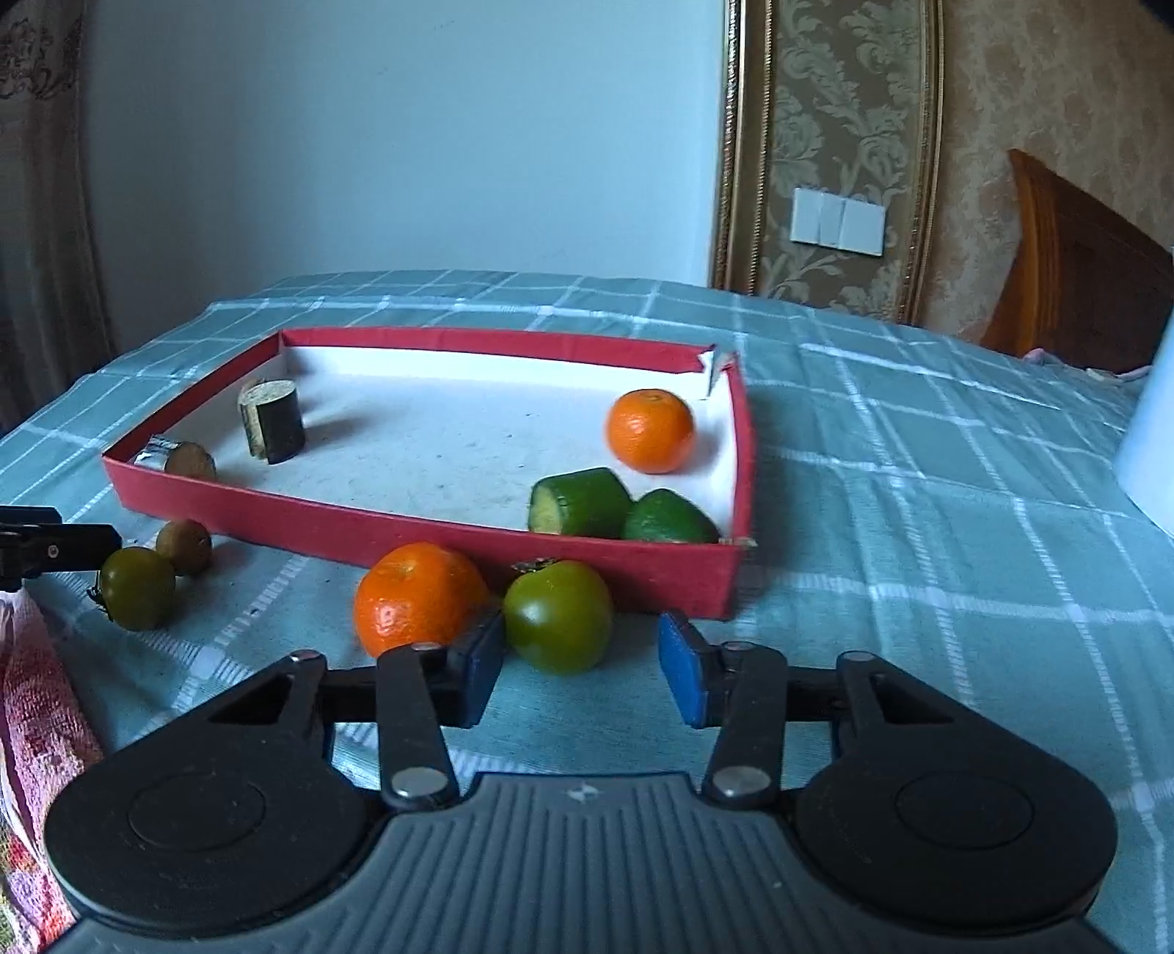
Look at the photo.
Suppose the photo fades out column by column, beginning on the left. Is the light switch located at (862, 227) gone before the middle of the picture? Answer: no
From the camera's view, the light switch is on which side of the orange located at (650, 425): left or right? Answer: right
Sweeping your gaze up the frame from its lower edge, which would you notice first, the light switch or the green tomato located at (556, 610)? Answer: the green tomato
